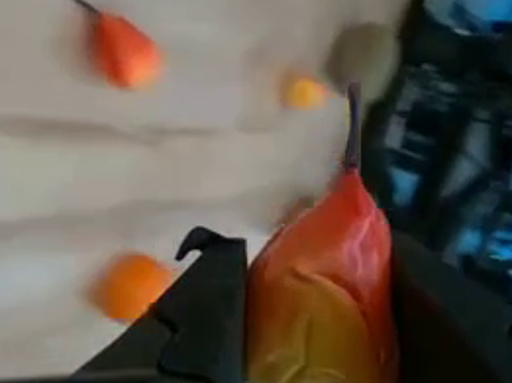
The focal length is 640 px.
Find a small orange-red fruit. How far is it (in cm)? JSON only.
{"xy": [324, 303], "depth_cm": 8.3}
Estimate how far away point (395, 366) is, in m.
0.087
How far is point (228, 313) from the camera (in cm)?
7.5
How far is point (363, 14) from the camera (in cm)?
57.8
